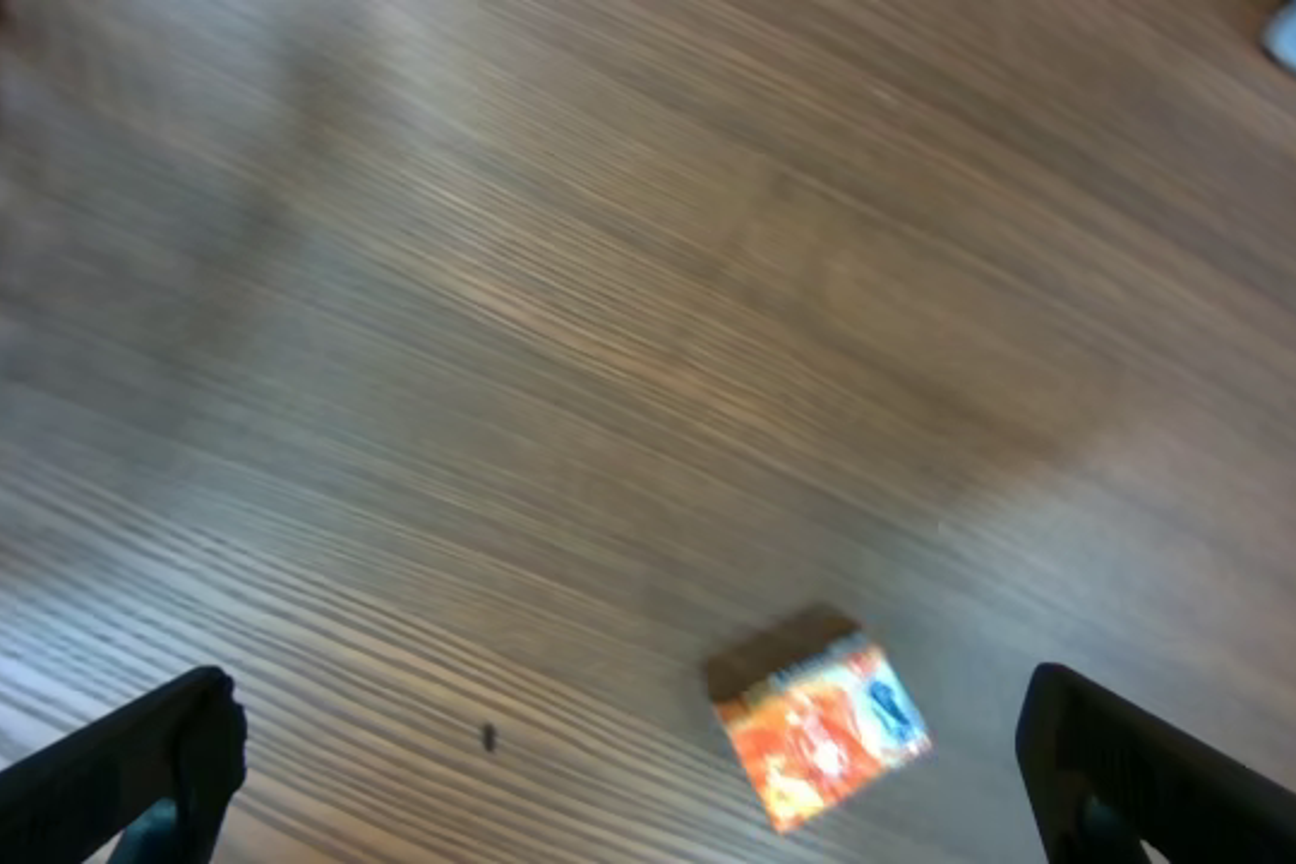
I'm wondering whether the red packet near <826, 723> is less wide than 5.5 cm.

No

